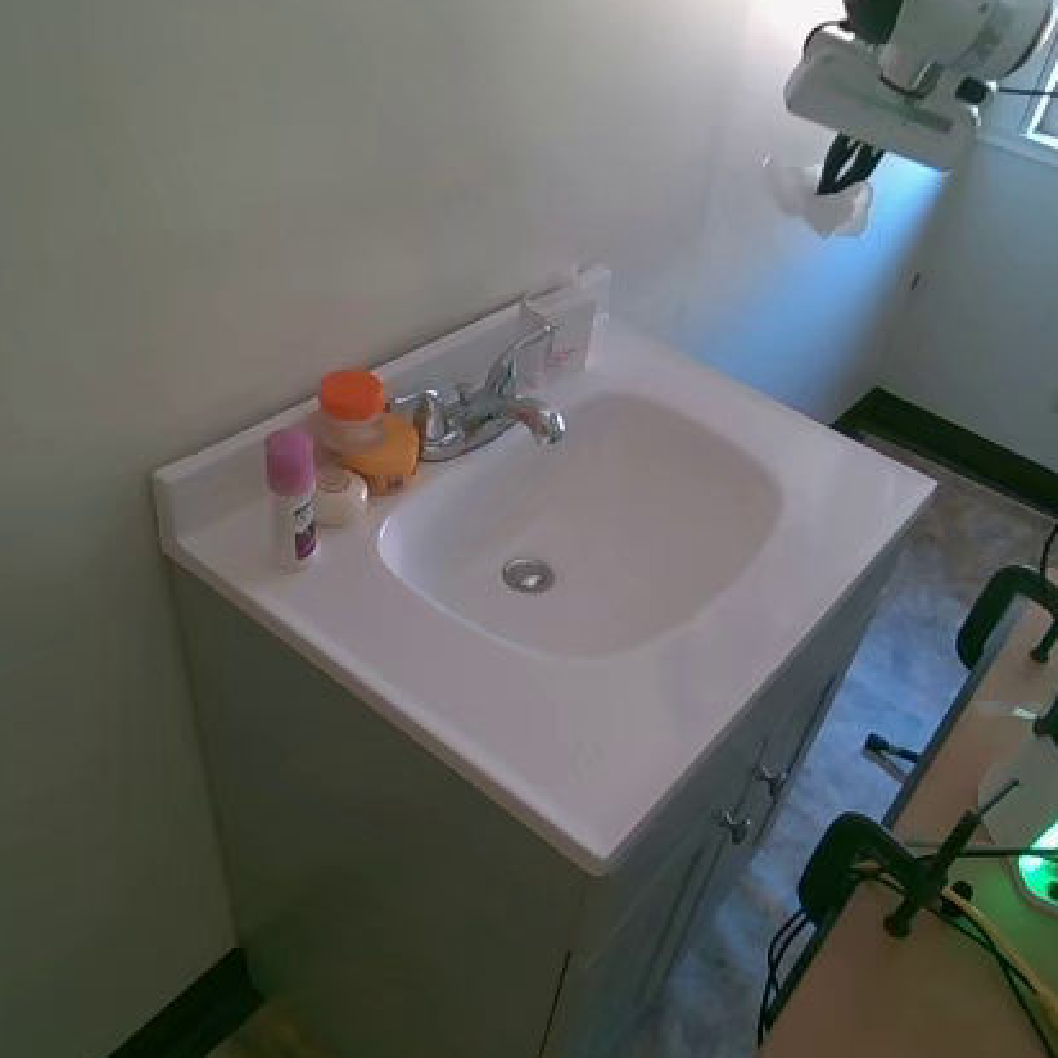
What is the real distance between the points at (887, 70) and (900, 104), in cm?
5.3
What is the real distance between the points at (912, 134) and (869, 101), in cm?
6.1
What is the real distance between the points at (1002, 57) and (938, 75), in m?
0.12
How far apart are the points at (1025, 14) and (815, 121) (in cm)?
23.6
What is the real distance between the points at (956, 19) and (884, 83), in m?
0.16
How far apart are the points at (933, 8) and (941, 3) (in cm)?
0.7
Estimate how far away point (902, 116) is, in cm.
103.2
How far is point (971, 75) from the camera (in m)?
0.90
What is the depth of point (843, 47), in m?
0.99
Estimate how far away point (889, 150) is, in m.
1.06
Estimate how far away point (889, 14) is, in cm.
83.8
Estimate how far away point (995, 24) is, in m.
0.84
